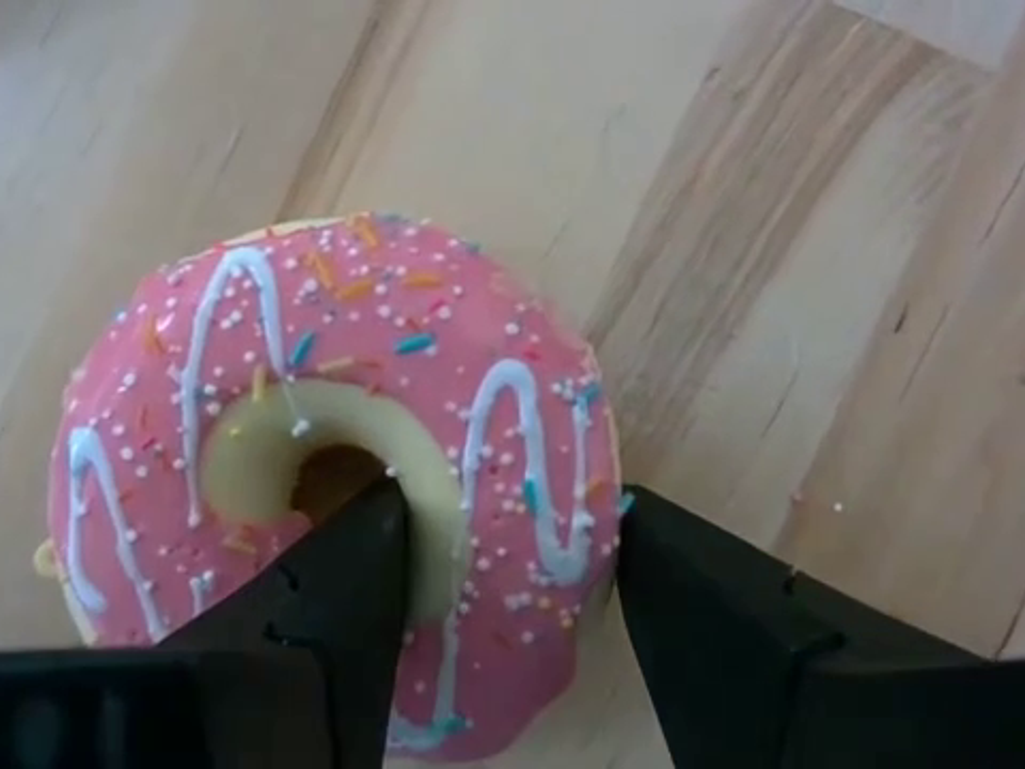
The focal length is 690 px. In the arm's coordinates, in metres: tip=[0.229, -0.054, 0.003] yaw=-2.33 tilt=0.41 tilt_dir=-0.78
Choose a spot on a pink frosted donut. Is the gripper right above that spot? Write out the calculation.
Pink frosted donut: at (334, 471)
Going straight down, the gripper lands at: (519, 511)
Offset right in the image ≈ -0.027 m
Offset up in the image ≈ 0.007 m
Image right, in the arm's axes = (cos(yaw), sin(yaw)) = (cos(-2.33), sin(-2.33)) = (-0.688, -0.725)
Image up, in the arm's axes = (-sin(yaw), cos(yaw)) = (0.725, -0.688)
Move = offset right × image right + offset up × image up = -0.027 × (-0.688, -0.725) + 0.007 × (0.725, -0.688) = (0.024, 0.015) m
Target = tip + move = (0.229, -0.054) + (0.024, 0.015) = (0.253, -0.039) m
Distance to move = √(0.024² + 0.015²) = 0.028 m
Lined up (within 0.02 m)? 0.028 ≥ 0.02, so no
